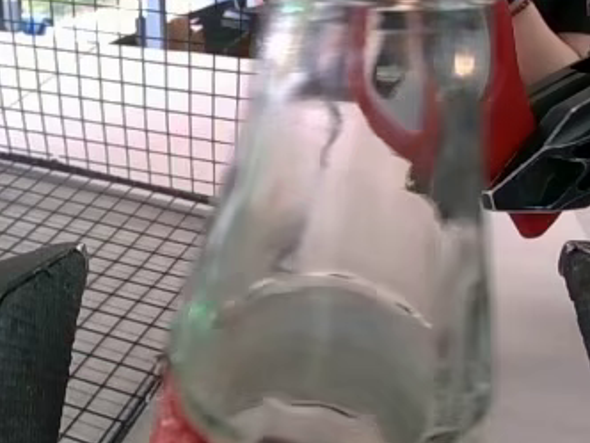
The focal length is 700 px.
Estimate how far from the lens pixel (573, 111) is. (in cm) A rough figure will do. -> Approximately 17 cm.
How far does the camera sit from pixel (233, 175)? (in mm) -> Its depth is about 96 mm.
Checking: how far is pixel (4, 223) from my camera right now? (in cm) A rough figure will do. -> 35 cm.
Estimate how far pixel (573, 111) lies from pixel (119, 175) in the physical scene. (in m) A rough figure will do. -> I'd say 0.29 m.
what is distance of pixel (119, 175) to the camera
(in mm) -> Looks like 404 mm.
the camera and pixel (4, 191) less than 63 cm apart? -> yep
